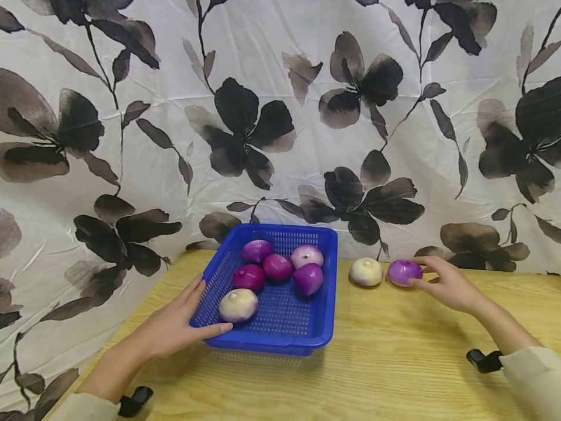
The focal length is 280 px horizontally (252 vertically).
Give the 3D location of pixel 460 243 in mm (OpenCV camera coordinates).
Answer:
(438, 88, 656)

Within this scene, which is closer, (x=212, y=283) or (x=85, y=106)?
(x=85, y=106)

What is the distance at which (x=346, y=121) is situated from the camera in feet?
1.828

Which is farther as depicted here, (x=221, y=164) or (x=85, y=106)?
(x=221, y=164)

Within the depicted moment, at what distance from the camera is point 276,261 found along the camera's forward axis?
0.671m

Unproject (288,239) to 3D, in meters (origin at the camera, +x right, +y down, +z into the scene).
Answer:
(0.021, 0.086, 0.756)

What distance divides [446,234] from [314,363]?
1.419ft

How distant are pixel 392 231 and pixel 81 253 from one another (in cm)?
63.0

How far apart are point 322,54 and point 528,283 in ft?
2.412

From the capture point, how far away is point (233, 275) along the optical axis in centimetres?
67.5

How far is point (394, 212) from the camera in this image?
646 mm

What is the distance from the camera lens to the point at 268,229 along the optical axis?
0.763 metres

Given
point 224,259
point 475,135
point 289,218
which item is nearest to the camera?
point 475,135

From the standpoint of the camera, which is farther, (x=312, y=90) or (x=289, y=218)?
(x=289, y=218)

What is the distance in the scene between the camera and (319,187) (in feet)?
2.146

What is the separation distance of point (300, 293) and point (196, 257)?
0.354m

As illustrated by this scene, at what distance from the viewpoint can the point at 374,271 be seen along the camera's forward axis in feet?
2.091

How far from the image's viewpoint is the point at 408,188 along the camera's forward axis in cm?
60.6

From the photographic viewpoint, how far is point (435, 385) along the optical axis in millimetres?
452

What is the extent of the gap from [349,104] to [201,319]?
1.751 feet

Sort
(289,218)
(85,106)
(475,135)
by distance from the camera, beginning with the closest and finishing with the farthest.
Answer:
(85,106), (475,135), (289,218)

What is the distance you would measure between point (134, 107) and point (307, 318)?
55.6 cm

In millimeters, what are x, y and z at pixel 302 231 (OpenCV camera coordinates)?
(58, 61, 750)
